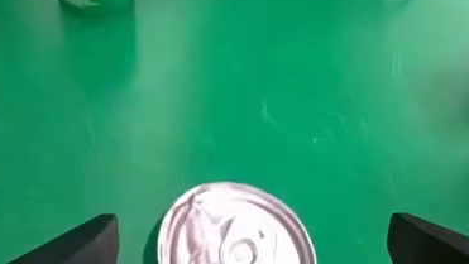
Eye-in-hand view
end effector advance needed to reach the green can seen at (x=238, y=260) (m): 0.019
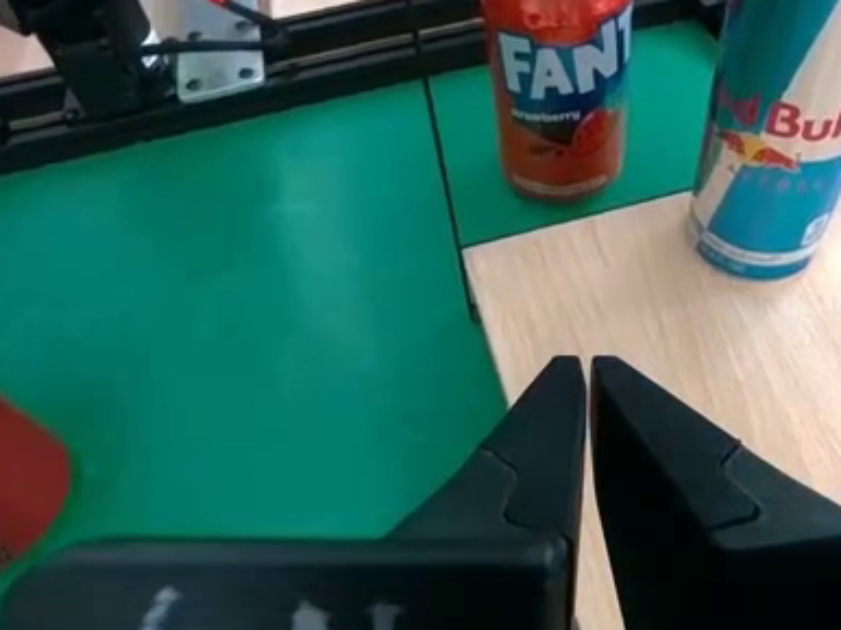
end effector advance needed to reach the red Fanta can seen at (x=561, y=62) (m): 0.216
